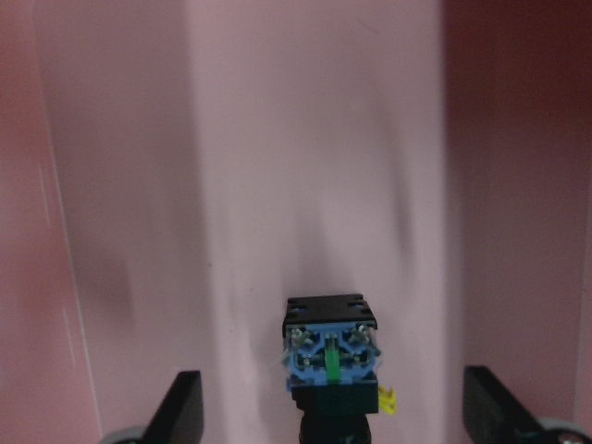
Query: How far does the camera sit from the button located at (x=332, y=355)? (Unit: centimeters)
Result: approx. 15.5 centimeters
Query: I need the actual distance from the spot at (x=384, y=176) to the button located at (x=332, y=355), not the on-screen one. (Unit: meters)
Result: approx. 0.073 meters
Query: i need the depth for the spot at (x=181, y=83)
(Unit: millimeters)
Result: approx. 165 millimeters
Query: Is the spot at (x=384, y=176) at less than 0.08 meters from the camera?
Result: no
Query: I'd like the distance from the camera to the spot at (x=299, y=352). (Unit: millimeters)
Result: approx. 156 millimeters
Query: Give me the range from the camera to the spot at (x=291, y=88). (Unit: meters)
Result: approx. 0.167 meters
